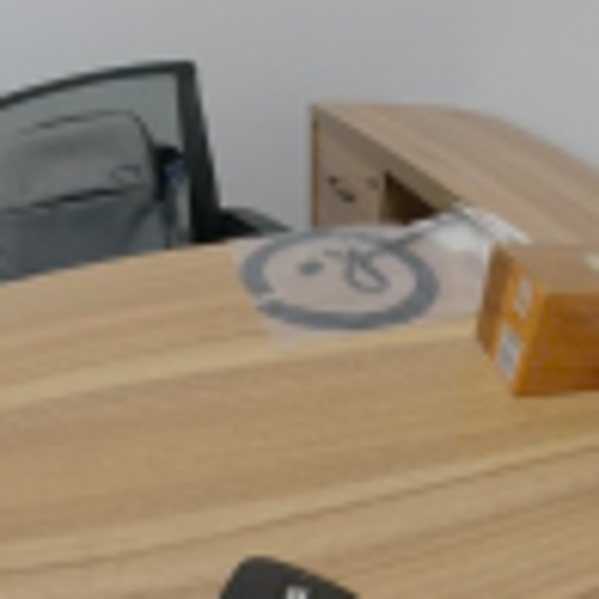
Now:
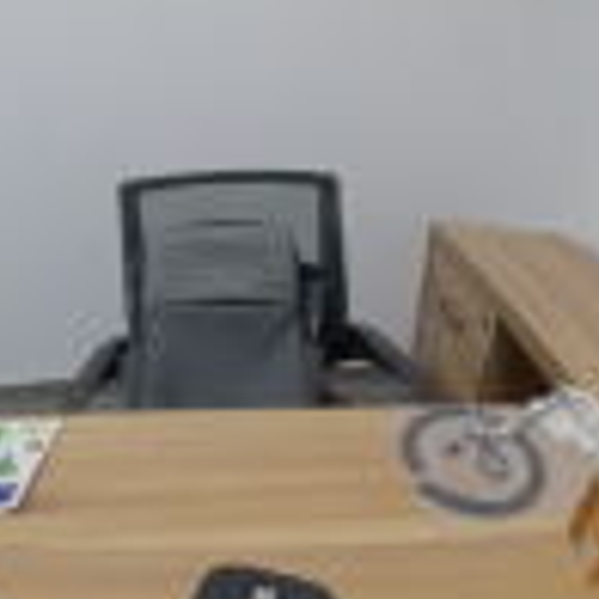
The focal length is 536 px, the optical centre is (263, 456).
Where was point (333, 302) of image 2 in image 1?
[202, 189]
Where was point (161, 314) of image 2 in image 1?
[9, 222]
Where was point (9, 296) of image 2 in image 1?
out of view
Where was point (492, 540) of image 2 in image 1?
[366, 355]
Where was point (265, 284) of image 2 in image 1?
[117, 172]
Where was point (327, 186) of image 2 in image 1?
[185, 74]
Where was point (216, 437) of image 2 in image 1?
[23, 300]
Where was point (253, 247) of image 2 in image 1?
[100, 136]
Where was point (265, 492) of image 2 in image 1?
[65, 341]
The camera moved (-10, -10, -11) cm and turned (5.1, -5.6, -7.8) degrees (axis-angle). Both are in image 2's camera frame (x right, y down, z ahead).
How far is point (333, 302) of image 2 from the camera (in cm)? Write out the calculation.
In image 1: (202, 189)
Lens distortion: too large to triangulate
Depth ≈ 99.0 cm
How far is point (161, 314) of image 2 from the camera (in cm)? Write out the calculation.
In image 1: (9, 222)
Lens distortion: too large to triangulate
Depth ≈ 87.2 cm
